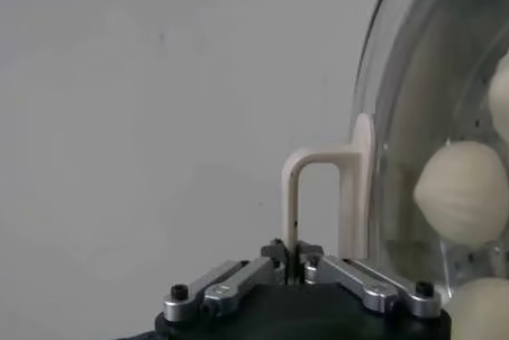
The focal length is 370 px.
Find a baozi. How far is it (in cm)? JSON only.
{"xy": [463, 190], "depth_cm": 25.6}
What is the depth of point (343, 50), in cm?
49.7
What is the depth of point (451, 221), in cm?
26.6
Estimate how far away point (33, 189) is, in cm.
53.9
